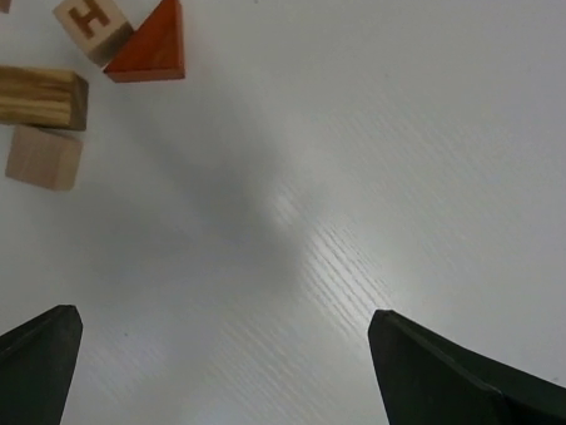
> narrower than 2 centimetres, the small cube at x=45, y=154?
no
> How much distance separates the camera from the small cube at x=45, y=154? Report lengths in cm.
around 27.2 centimetres
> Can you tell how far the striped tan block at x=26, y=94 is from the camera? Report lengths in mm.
around 267 millimetres
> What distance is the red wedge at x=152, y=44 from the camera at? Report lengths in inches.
around 10.3 inches
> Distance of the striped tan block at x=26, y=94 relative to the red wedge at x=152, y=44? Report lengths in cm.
around 7.4 centimetres
